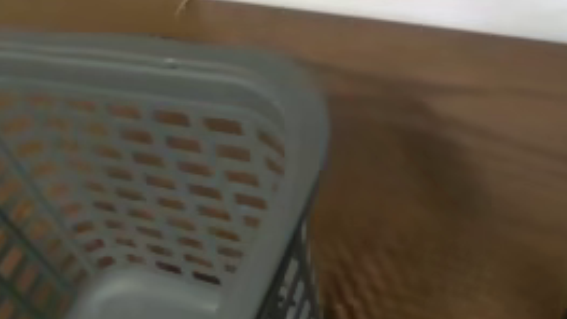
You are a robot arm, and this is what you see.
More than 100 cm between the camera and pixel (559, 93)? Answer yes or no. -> No.
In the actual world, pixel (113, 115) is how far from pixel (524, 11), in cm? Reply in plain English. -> I get 43.3 cm.
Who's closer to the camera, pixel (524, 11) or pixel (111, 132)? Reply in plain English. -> It's pixel (111, 132).
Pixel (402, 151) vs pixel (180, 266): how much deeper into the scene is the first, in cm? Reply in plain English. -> 9.0 cm, approximately.
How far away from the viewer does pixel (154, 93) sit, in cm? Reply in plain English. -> I'd estimate 40.1 cm.
